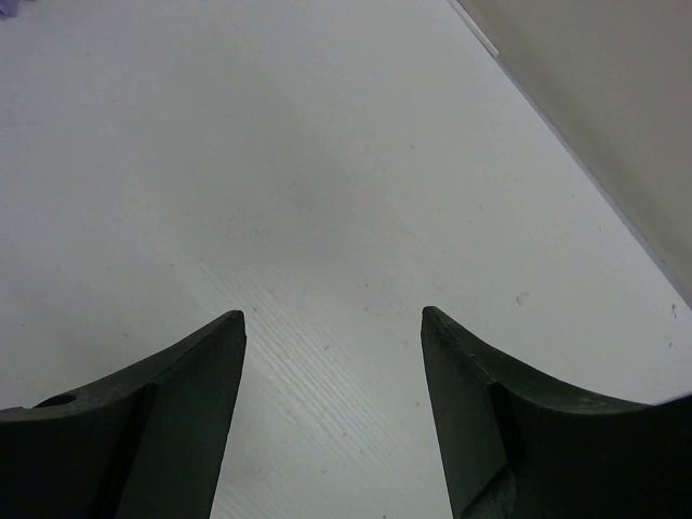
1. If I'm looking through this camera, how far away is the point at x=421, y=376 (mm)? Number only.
345
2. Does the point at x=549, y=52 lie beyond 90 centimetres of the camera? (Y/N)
N
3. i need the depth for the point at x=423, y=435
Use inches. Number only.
13.1
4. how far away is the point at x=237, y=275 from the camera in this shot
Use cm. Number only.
30.8
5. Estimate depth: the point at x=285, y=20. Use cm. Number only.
37.0
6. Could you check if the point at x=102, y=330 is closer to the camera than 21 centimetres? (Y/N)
N
